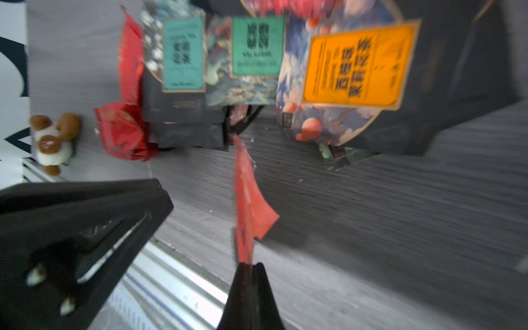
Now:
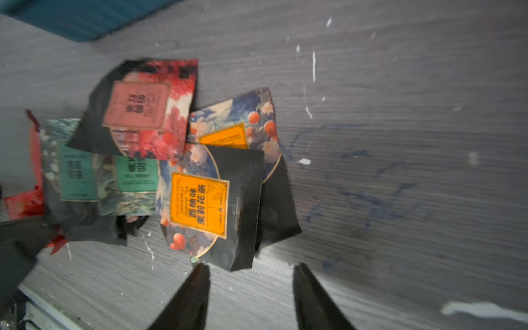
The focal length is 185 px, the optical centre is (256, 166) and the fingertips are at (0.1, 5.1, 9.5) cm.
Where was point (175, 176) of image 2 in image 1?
[317, 40]
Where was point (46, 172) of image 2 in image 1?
[147, 61]
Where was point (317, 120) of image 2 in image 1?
out of view
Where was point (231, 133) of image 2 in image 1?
out of view
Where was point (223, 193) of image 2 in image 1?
[404, 42]
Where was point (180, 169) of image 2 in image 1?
[326, 29]
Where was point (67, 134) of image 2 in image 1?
[175, 12]
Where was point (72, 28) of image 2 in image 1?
out of view
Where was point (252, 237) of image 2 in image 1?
[444, 103]
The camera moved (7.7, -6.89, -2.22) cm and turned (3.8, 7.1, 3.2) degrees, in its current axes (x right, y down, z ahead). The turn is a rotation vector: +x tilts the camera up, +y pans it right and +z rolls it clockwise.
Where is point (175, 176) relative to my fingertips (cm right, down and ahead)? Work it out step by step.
Match in image 1: (317, 40)
Lens distortion: small
Without the rotation = (317, 40) rotated by (-3.8, -7.1, -3.2) degrees = (284, 58)
Disparity in y = 58 - 176 = -118 px
Pixels from centre = 58 - 166 = -108 px
Depth = (focal length × move down - pixels from centre × move ahead) / disparity = (185 × (-6.89) - (-108) × (-2.22)) / (-118) = (-1274.65 - 239.76) / (-118) = -1514.41 / (-118) = 12.8 cm
Right of the camera = (x - centre x) × depth / focal length = (175 - 256) × 12.8 / 185 = -5.6 cm
Down from the camera = (y - centre y) × depth / focal length = (176 - 166) × 12.8 / 185 = 0.7 cm
Offset = (right, down, depth) - fingertips = (-5.6, 0.7, 12.8) - (0.1, 5.1, 9.5) = (-5.7, -4.4, 3.3) cm
Is that point where the fingertips would close? no
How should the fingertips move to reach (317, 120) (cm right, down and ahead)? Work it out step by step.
Match in image 1: out of view, so can't triangulate
Depth by eye ≈ 11.7 cm
Right of the camera ≈ 3.9 cm
Down from the camera ≈ -2.7 cm
Offset = (right, down, depth) - fingertips = (3.9, -2.7, 11.7) - (0.1, 5.1, 9.5) = (3.8, -7.8, 2.2) cm
Is that point where the fingertips would close? no
